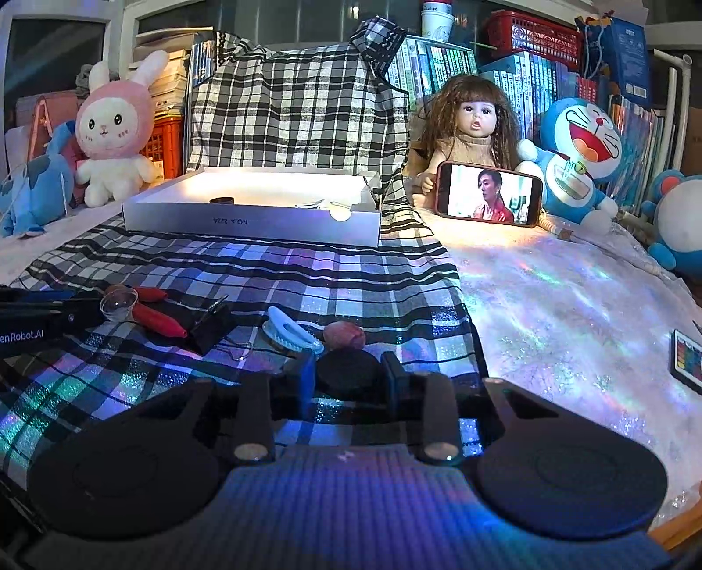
is pixel (478, 261) further away than 200 mm from cam
A: No B: Yes
=> B
Next, the distance between pixel (269, 140) and pixel (255, 348).
A: 57 mm B: 438 mm C: 221 mm D: 112 mm
=> B
Give me the range from the camera to pixel (269, 140).
A: 909 mm B: 511 mm
=> B
